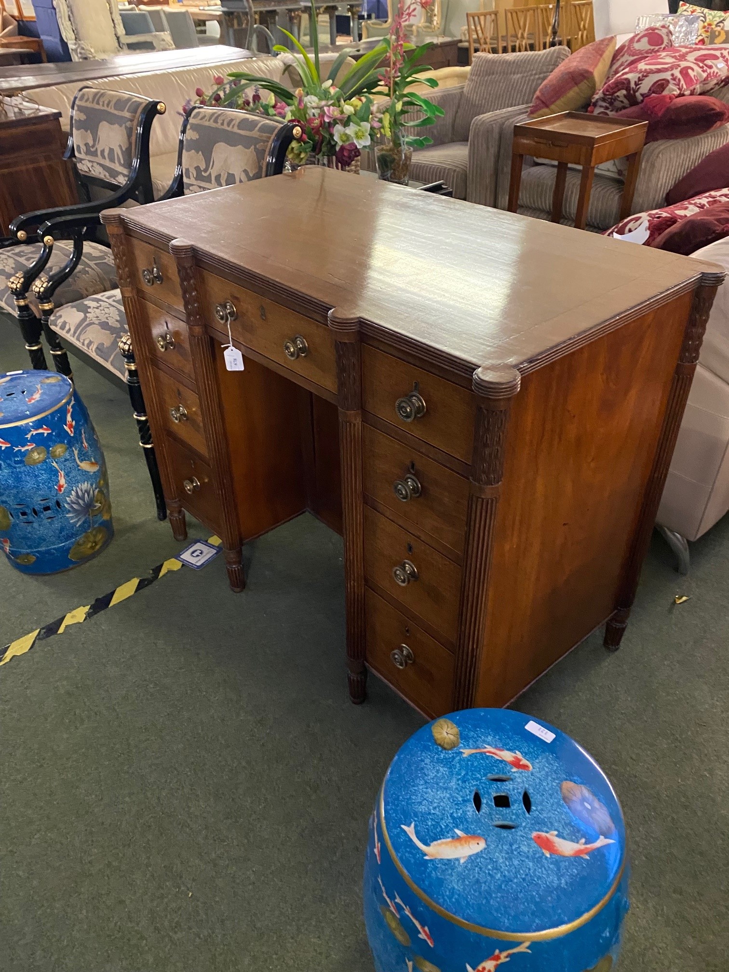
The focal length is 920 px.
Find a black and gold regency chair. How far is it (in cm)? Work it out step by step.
Position in the image: (197, 170)
Opposite edges: (66, 371), (241, 112)
Apparent size = sqrt((241 - 66)^2 + (371 - 112)^2) = 313 px
Actual size: about 77.0 cm
Distance from the camera = focal length * actual size / apparent size = 920 * 77.0 / 313 = 226.3 cm
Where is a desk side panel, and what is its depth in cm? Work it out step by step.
Position in the image: (573, 494)
Opposite edges: (500, 704), (689, 292)
Apparent size = sqrt((689 - 500)^2 + (704 - 292)^2) = 453 px
Actual size: about 76.4 cm
Distance from the camera = focal length * actual size / apparent size = 920 * 76.4 / 453 = 155.2 cm
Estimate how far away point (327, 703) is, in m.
1.888
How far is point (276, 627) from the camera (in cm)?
205.7
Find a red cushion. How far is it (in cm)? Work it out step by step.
Position in the image: (574, 80)
Opposite edges: (530, 116), (614, 42)
Apparent size = sqrt((614 - 530)^2 + (116 - 42)^2) = 112 px
Actual size: about 43.1 cm
Distance from the camera = focal length * actual size / apparent size = 920 * 43.1 / 112 = 354.0 cm
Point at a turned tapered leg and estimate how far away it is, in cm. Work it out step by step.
Position in the image: (662, 455)
Opposite edges: (613, 650), (711, 274)
Apparent size = sqrt((711 - 613)^2 + (650 - 274)^2) = 389 px
Actual size: about 71.2 cm
Distance from the camera = focal length * actual size / apparent size = 920 * 71.2 / 389 = 168.4 cm
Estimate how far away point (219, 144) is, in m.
2.256
